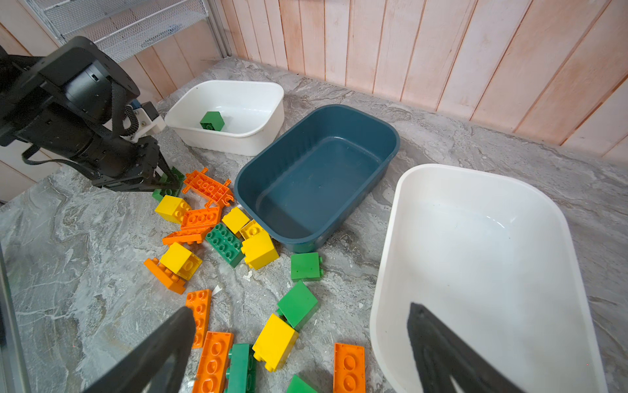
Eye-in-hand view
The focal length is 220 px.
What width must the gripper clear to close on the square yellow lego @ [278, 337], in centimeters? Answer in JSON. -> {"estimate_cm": 3.6}
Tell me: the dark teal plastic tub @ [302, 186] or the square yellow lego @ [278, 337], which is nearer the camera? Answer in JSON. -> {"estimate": "square yellow lego"}
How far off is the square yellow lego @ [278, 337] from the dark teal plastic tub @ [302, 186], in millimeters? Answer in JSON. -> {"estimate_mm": 214}
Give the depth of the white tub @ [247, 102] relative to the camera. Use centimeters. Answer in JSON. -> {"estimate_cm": 52.7}
